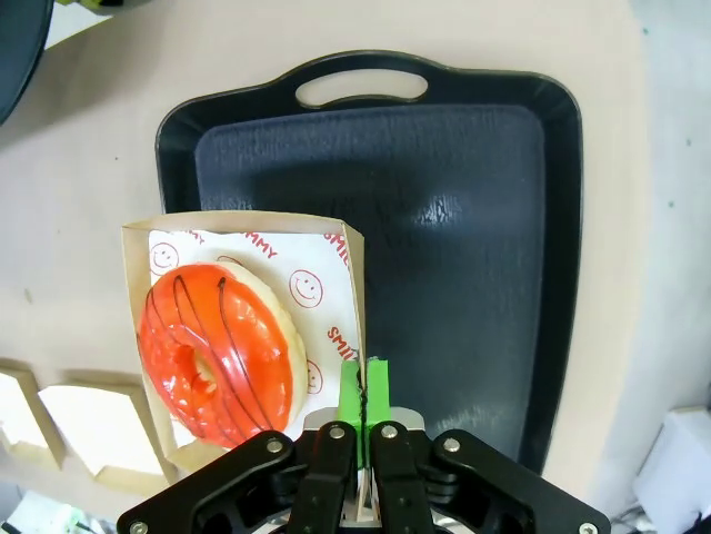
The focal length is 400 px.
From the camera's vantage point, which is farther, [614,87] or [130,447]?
[130,447]

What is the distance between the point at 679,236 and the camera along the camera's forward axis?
1.050 metres

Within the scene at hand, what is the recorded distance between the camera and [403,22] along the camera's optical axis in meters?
0.236

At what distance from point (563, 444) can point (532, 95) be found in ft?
1.017

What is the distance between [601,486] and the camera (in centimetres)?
142.8

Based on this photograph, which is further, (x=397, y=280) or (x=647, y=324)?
(x=647, y=324)

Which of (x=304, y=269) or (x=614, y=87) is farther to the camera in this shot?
(x=614, y=87)

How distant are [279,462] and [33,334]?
0.420 meters

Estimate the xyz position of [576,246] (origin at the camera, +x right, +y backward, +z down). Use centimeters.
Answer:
(15.0, -24.7, -2.0)

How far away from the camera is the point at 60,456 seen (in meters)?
0.390

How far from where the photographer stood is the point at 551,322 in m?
0.279

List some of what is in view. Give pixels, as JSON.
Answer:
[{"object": "red-glazed donut", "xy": [217, 350]}, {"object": "cardboard box", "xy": [246, 220]}]

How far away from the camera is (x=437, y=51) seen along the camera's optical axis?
0.791 ft

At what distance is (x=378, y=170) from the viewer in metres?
0.265

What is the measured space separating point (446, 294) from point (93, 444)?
41.4 centimetres

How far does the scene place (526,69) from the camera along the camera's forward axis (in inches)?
9.39

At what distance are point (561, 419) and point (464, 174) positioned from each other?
0.239 meters

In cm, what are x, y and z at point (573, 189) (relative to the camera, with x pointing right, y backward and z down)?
(14.5, -23.9, -5.8)
